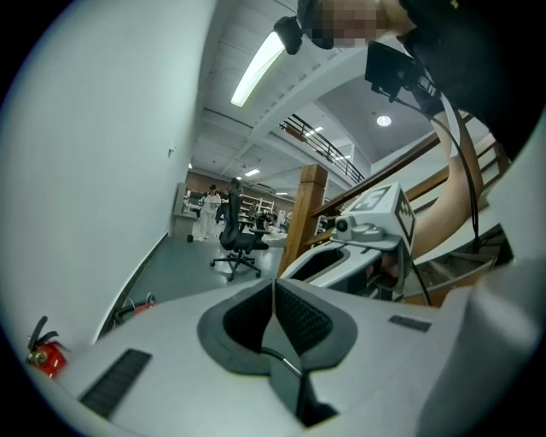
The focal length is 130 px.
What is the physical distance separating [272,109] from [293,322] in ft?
7.837

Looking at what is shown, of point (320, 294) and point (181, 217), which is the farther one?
point (181, 217)

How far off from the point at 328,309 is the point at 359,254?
0.292 ft

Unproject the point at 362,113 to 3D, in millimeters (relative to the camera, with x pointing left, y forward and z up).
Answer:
(-2895, 3053, 3416)

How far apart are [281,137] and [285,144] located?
190 millimetres

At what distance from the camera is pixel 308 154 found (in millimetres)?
3111

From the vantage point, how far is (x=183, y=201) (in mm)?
2155

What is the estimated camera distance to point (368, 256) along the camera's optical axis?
114mm

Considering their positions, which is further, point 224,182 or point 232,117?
point 224,182

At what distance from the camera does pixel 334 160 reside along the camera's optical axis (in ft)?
13.587

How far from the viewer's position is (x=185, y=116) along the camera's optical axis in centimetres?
121.0

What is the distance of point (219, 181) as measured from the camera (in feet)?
17.237

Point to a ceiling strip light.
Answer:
(258,69)

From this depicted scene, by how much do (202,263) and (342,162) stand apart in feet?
17.836

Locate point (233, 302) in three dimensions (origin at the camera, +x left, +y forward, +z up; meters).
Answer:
(0.025, 0.070, -0.052)

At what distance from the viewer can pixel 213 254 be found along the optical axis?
1.999 m

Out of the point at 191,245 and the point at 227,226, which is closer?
the point at 227,226

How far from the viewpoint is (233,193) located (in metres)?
1.361
